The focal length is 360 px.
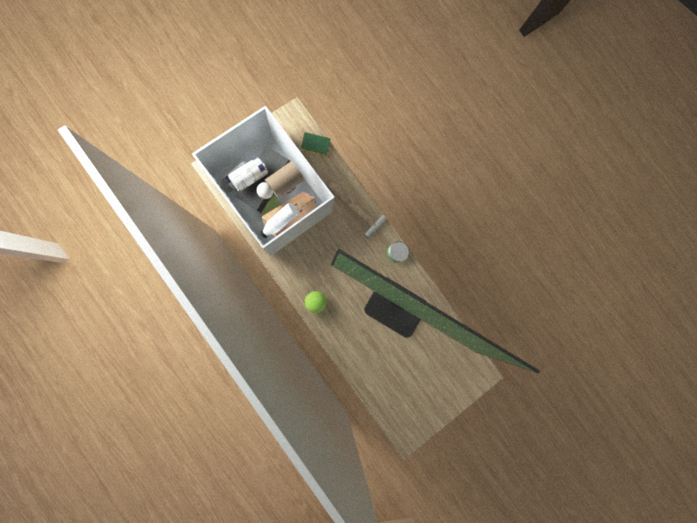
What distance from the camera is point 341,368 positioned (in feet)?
4.63

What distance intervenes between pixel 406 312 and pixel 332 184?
592 millimetres

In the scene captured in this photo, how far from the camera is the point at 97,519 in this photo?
6.920 feet

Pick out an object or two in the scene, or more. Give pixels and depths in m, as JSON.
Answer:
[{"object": "bottle", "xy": [280, 220], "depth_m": 1.228}, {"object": "mug", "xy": [285, 179], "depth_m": 1.204}, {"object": "can", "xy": [398, 252], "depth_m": 1.444}]

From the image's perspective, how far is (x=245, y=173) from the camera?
1.25 m

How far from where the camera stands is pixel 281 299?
2.33m

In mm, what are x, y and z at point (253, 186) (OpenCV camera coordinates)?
(-344, -271, 1324)

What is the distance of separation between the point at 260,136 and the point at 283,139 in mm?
136

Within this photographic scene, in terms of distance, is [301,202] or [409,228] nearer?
[301,202]

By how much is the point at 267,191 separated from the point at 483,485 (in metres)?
2.29

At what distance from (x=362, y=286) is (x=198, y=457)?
5.335 ft

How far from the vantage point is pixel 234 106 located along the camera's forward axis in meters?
2.44

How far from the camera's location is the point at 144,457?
2166 mm

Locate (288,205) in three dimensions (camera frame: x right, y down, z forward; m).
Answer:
(-0.200, -0.188, 1.219)

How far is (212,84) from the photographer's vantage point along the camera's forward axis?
8.013 feet

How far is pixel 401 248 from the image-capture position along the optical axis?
1446mm

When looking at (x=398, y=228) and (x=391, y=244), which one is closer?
(x=391, y=244)

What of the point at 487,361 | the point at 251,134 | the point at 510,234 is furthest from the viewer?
the point at 510,234
